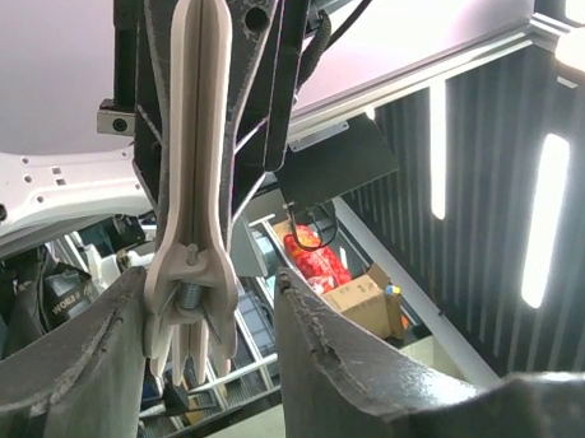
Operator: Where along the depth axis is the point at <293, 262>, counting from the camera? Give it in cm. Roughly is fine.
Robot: It's about 453 centimetres away.
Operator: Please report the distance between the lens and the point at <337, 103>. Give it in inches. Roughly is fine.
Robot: 33 inches or so.
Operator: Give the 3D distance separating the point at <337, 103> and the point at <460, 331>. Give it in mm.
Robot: Just about 3923 millimetres.
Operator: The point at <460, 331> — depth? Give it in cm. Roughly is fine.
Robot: The point at <460, 331> sits about 442 centimetres away.
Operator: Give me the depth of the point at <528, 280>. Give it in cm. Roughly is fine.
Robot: 329 centimetres.
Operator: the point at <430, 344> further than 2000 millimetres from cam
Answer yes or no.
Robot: Yes
